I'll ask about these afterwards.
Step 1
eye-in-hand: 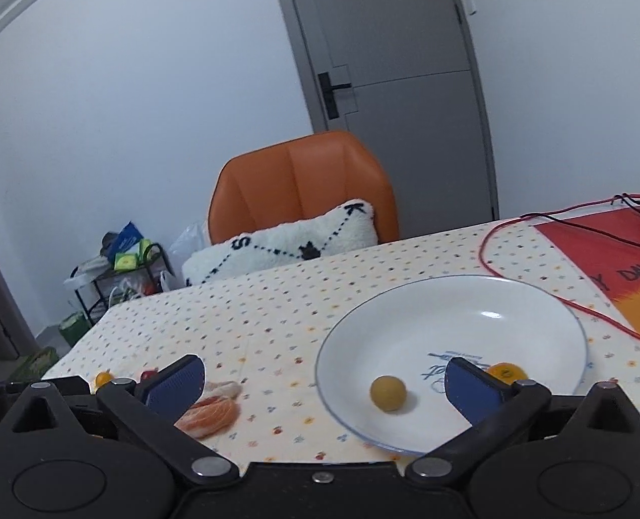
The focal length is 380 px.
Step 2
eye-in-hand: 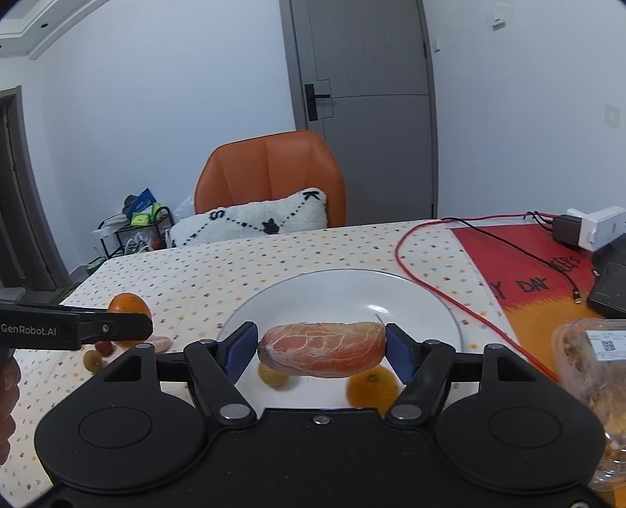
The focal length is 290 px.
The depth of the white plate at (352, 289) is 30.7 cm.
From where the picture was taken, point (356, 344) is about 11.6 cm away.
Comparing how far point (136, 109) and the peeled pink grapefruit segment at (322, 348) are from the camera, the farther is point (136, 109).
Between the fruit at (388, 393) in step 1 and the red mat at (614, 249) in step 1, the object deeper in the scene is the red mat.
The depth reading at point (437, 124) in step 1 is 174.0 cm.
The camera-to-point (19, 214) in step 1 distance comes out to 201.8 cm.
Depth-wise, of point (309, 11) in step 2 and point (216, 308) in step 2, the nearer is point (216, 308) in step 2.
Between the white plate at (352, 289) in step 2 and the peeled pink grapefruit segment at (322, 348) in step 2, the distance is 19.4 cm.
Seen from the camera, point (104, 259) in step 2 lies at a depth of 185.9 cm.
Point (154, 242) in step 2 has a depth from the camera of 180.1 cm.
